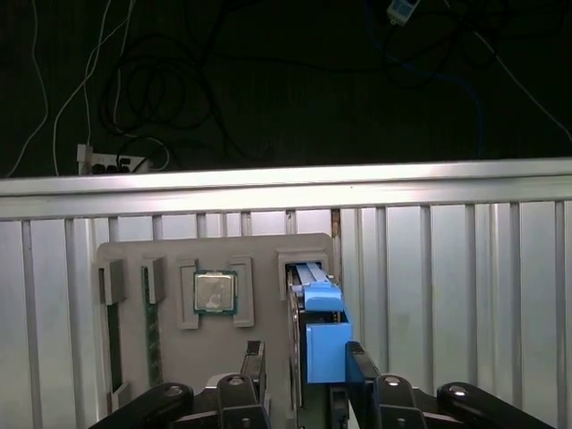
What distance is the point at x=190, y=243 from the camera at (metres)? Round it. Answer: From where the picture was taken, the point at x=190, y=243 is about 0.31 metres away.
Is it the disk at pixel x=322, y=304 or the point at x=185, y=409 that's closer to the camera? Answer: Looking at the disk at pixel x=322, y=304 and the point at x=185, y=409, what sits nearer the lens is the point at x=185, y=409.
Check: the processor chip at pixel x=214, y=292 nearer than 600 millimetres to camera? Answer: Yes.
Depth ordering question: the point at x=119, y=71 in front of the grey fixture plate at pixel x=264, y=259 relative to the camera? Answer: No.
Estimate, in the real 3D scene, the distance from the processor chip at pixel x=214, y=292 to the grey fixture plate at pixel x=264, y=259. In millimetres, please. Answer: Taking depth into account, the processor chip at pixel x=214, y=292 and the grey fixture plate at pixel x=264, y=259 are 49 millimetres apart.
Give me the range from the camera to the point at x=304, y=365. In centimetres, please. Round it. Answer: The estimated depth of the point at x=304, y=365 from the camera is 16 centimetres.
